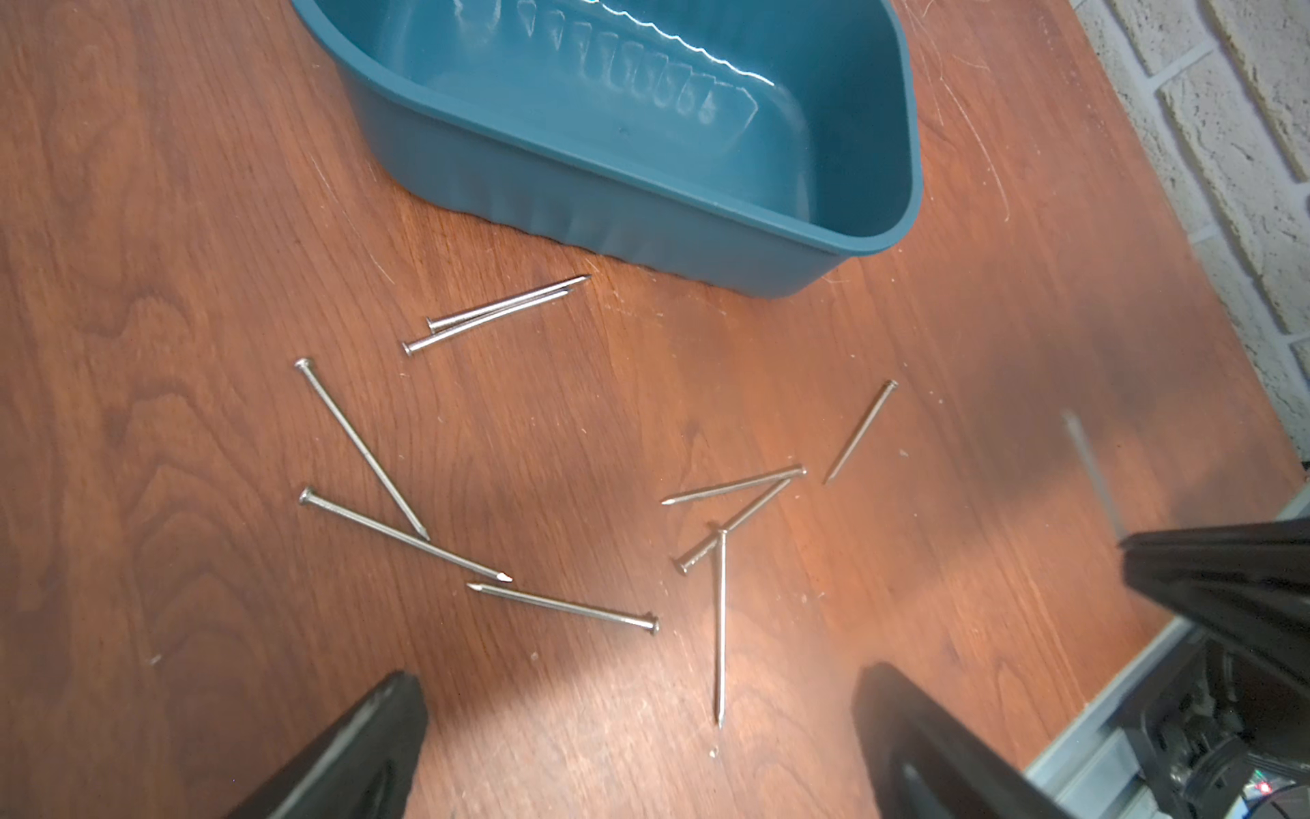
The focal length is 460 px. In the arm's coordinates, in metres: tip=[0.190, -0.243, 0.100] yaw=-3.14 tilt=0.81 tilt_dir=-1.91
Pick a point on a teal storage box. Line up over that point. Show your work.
Teal storage box: at (688, 138)
Going straight down, the gripper lands at: (568, 622)
Error right in the image: about 0.054 m
Error up in the image: about 0.228 m
Image right, in the arm's axes = (cos(yaw), sin(yaw)) = (cos(-3.14), sin(-3.14)) = (-1.000, -0.002)
Image up, in the arm's axes = (-sin(yaw), cos(yaw)) = (0.002, -1.000)
Move = error right * image right + error up * image up = 0.054 * (-1.000, -0.002) + 0.228 * (0.002, -1.000) = (-0.054, -0.228) m
Goal = tip + move = (0.190, -0.243) + (-0.054, -0.228) = (0.136, -0.471) m
Length of the move = sqrt((-0.054)^2 + (-0.228)^2) = 0.234 m
Lined up before moving (within 0.02 m)? 0.234 >= 0.02, so no
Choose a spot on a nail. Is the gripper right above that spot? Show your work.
Nail: at (311, 499)
Going straight down, the gripper lands at: (568, 622)
Error right in the image: about -0.091 m
Error up in the image: about 0.041 m
Image right, in the arm's axes = (cos(yaw), sin(yaw)) = (cos(-3.14), sin(-3.14)) = (-1.000, -0.002)
Image up, in the arm's axes = (-sin(yaw), cos(yaw)) = (0.002, -1.000)
Move = error right * image right + error up * image up = -0.091 * (-1.000, -0.002) + 0.041 * (0.002, -1.000) = (0.091, -0.041) m
Goal = tip + move = (0.190, -0.243) + (0.091, -0.041) = (0.281, -0.284) m
Length of the move = sqrt(0.091^2 + (-0.041)^2) = 0.100 m
Lined up (within 0.02 m)? 0.100 >= 0.02, so no
